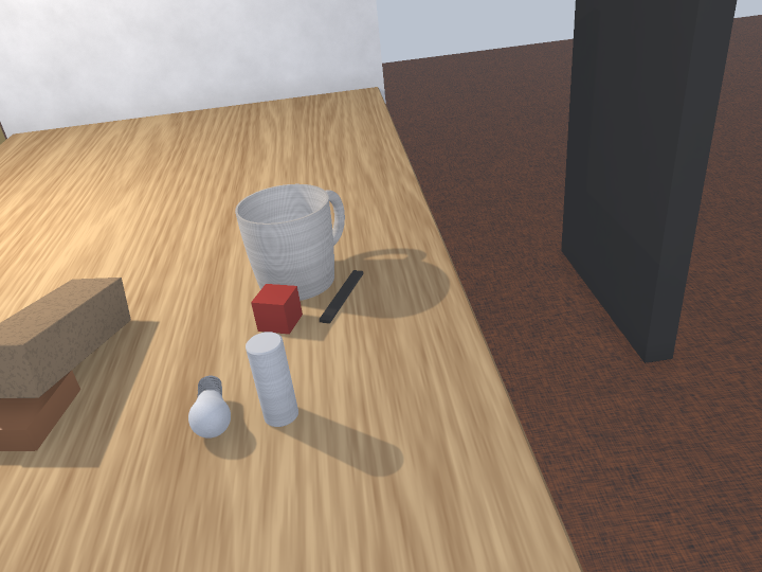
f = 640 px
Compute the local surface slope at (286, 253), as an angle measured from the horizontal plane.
Roughly 87°

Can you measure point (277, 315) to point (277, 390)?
Roughly 111 millimetres

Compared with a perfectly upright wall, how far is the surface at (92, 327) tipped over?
Roughly 0°

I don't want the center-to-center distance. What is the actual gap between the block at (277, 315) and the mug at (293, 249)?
Roughly 13 millimetres

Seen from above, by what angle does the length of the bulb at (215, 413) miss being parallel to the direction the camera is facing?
Roughly 9°

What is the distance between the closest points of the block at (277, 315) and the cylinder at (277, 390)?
Roughly 84 millimetres

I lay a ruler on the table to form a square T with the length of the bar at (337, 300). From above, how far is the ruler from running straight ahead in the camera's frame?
Roughly 71°

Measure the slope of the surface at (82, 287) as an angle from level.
Roughly 12°

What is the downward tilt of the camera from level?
Roughly 32°

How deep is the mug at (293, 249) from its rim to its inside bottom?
Roughly 76 millimetres

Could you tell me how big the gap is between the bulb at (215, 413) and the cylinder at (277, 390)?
Roughly 20 millimetres

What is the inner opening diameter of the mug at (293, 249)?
Roughly 77 millimetres

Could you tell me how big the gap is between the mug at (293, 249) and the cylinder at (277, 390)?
Roughly 127 millimetres

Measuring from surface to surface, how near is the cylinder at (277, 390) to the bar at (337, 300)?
Roughly 97 millimetres

